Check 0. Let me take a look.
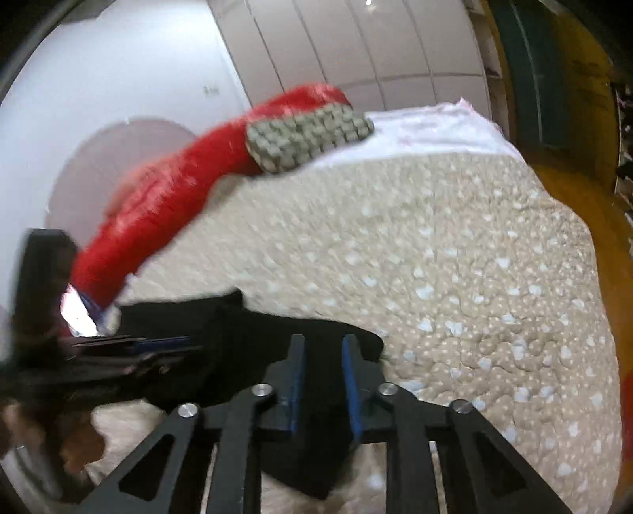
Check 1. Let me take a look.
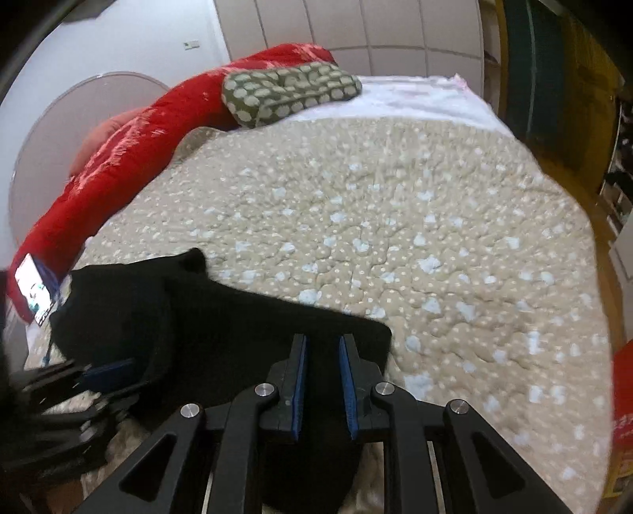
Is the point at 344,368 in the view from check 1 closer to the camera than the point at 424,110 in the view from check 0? Yep.
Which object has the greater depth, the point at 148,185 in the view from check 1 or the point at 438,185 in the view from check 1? The point at 148,185 in the view from check 1.
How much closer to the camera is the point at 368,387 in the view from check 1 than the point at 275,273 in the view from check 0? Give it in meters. 0.226 metres.
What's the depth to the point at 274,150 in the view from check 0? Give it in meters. 0.592 metres.
